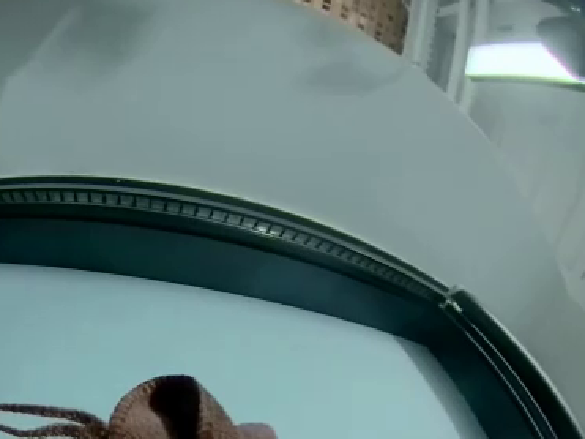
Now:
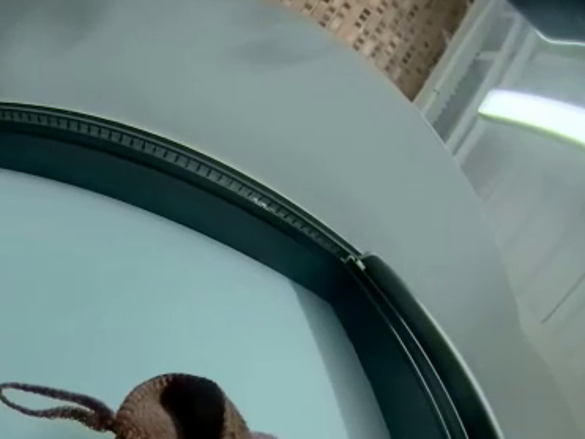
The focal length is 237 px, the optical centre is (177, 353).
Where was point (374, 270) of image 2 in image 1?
[467, 309]
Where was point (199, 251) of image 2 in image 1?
[327, 342]
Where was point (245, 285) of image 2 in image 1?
[379, 371]
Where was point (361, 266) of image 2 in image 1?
[458, 307]
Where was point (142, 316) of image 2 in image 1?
out of view
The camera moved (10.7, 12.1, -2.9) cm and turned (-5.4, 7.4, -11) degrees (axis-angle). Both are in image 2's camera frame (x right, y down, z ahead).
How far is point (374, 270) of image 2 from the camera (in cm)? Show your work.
Same point in image 1: (467, 309)
Lens distortion: too large to triangulate
Depth by eye ≈ 29.6 cm
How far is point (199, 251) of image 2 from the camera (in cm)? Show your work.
Same point in image 1: (327, 342)
Lens distortion: too large to triangulate
Depth by eye ≈ 28.4 cm
